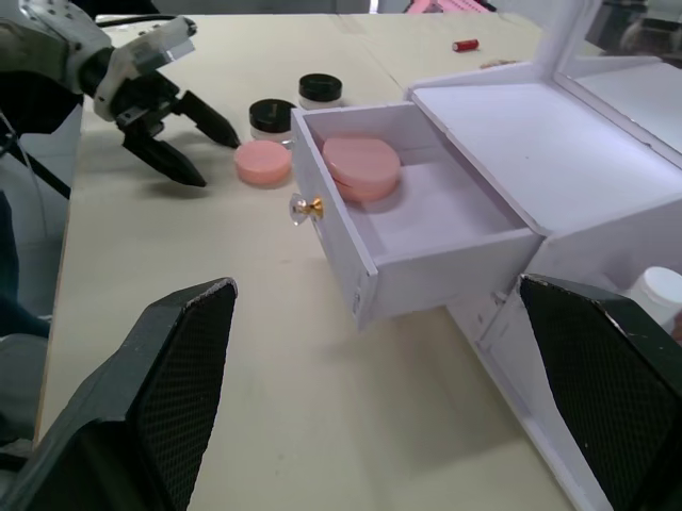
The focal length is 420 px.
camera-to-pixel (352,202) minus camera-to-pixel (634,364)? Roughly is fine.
about 20 cm
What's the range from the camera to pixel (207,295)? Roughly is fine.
about 9 cm
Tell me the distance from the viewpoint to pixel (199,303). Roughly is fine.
about 8 cm
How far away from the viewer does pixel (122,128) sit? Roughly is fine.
about 36 cm
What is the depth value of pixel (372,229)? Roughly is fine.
about 25 cm
